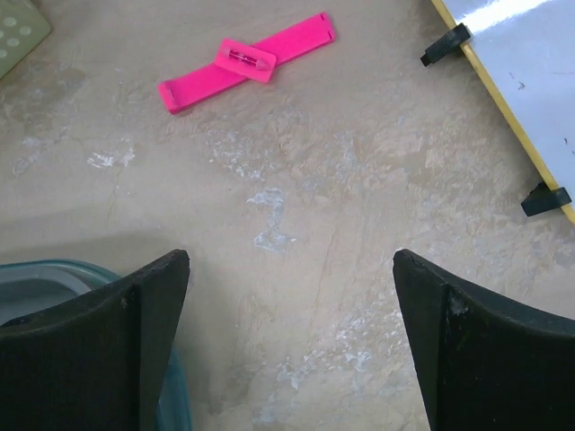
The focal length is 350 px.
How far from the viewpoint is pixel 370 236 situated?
31.2cm

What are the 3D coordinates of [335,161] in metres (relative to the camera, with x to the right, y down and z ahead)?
(0.037, -0.052, 0.310)

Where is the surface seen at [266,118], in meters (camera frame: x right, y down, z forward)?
(-0.024, -0.091, 0.312)

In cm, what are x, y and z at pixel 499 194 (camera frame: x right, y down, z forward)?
(17.9, -2.2, 30.3)

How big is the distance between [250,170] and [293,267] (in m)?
0.10

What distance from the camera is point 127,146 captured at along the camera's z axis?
1.056 ft

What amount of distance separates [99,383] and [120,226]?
0.27m

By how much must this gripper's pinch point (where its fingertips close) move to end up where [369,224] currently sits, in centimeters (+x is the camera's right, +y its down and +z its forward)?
(6.8, -1.2, 16.2)

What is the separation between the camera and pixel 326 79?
1.007 ft

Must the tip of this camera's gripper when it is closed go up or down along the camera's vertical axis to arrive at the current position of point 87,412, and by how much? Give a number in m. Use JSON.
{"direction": "down", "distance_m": 0.028}

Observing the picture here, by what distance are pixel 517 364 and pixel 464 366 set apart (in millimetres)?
23

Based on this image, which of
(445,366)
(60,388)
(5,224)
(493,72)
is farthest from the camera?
(5,224)

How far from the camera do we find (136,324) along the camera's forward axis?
0.10 metres

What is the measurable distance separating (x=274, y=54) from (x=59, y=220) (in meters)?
0.25

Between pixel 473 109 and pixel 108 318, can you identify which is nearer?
pixel 108 318

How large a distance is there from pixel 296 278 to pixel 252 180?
9.7cm

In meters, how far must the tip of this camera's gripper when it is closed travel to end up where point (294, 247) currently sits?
0.17

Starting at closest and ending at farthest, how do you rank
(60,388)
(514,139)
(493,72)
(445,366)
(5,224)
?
(60,388) → (445,366) → (493,72) → (514,139) → (5,224)

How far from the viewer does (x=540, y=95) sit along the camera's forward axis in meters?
0.26

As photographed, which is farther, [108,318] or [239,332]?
[239,332]

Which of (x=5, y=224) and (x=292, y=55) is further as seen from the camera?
(x=5, y=224)

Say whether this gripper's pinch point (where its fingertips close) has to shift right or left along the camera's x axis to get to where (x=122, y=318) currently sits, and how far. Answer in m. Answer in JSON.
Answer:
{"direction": "left", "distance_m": 0.044}

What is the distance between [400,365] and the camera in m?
0.32

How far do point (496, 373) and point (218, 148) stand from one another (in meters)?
0.28

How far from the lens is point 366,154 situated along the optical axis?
0.31 metres

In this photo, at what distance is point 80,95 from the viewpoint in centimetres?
32.2

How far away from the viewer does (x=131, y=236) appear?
32.6cm
